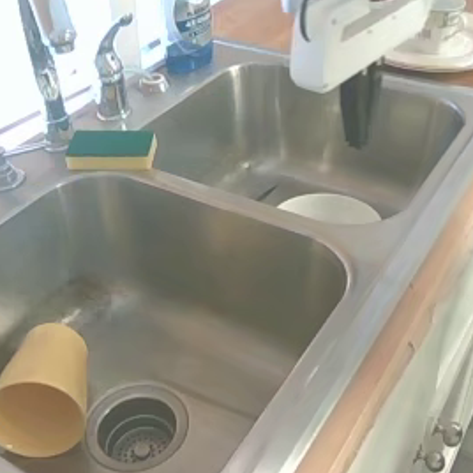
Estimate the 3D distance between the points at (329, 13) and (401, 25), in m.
0.133
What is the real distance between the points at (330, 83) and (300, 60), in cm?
3.5
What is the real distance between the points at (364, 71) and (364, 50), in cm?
3.2
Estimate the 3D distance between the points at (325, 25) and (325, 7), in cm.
1.6
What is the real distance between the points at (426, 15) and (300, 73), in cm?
19.0
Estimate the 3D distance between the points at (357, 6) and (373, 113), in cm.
14.0
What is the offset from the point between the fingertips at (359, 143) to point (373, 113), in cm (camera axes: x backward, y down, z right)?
2.0, -3.0, 1.1
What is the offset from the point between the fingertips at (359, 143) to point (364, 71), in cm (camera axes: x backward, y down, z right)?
6.3, -6.6, -0.6
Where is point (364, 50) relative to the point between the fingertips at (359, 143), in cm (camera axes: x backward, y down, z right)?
9.1, -8.1, -1.1
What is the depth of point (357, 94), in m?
0.681
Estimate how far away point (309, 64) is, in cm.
60.0
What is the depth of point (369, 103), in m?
0.699
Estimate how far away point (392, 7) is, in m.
0.663
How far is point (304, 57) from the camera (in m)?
0.601
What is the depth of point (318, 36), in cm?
58.6
